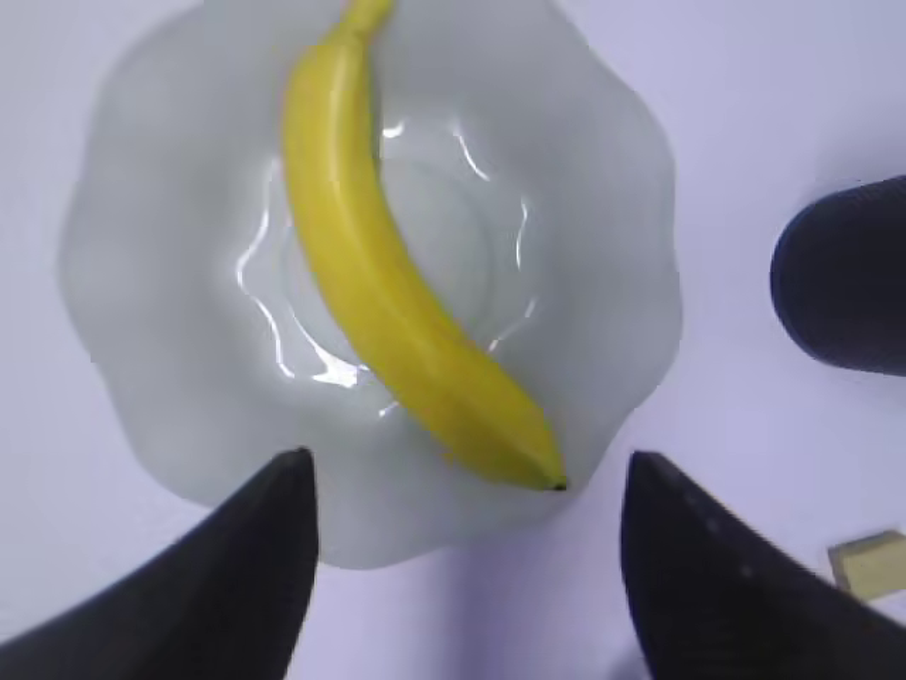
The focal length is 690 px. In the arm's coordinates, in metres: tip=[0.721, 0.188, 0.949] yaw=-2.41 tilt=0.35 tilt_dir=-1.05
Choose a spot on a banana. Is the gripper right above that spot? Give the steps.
Banana: pixel (489, 425)
Spot straight below the gripper: (435, 401)
Offset right in the picture ≈ 0.020 m
Offset up in the picture ≈ -0.009 m
Picture right, in the arm's axes = (cos(yaw), sin(yaw)) = (cos(-2.41), sin(-2.41)) = (-0.744, -0.668)
Picture up, in the arm's axes = (-sin(yaw), cos(yaw)) = (0.668, -0.744)
Move = offset right × picture right + offset up × picture up = 0.020 × (-0.744, -0.668) + (-0.009) × (0.668, -0.744) = (-0.021, -0.007) m
Goal = tip + move = (0.721, 0.188) + (-0.021, -0.007) = (0.700, 0.181) m
Distance to move = √((-0.021)² + (-0.007)²) = 0.022 m
Lined up (within 0.02 m)? 0.022 ≥ 0.02, so no
